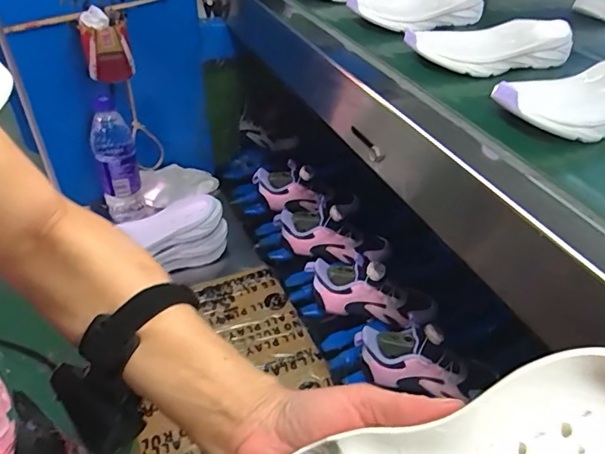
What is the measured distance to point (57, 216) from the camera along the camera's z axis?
0.347 metres

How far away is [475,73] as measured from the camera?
0.505 metres

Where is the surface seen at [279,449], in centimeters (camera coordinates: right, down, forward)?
(-1.2, 12.2, 27.6)

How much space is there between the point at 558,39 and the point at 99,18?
0.606 metres

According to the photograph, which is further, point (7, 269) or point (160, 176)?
point (160, 176)

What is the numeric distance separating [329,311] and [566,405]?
0.560 meters

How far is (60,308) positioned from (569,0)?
0.867 metres

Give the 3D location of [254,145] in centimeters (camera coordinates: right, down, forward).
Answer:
(-11.0, -19.0, 113.8)

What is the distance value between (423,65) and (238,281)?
1.437 ft

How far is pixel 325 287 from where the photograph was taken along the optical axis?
751mm

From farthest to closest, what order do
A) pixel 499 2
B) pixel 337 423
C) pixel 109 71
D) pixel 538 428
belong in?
pixel 499 2, pixel 109 71, pixel 337 423, pixel 538 428

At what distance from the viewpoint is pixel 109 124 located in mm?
778

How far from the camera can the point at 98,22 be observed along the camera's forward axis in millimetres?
695

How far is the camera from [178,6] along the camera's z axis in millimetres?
757

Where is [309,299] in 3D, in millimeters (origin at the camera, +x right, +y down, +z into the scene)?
(12, 117, 796)

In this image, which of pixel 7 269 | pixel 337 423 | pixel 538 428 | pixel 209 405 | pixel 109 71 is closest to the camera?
pixel 538 428

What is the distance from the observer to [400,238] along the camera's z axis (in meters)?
0.944

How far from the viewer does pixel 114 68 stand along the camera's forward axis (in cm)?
73.2

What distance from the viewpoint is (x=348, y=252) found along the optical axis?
2.761 ft

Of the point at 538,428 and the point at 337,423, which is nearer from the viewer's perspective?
the point at 538,428

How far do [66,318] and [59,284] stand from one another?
2.4 centimetres

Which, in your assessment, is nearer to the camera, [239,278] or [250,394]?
[250,394]

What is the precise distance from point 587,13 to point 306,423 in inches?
28.14
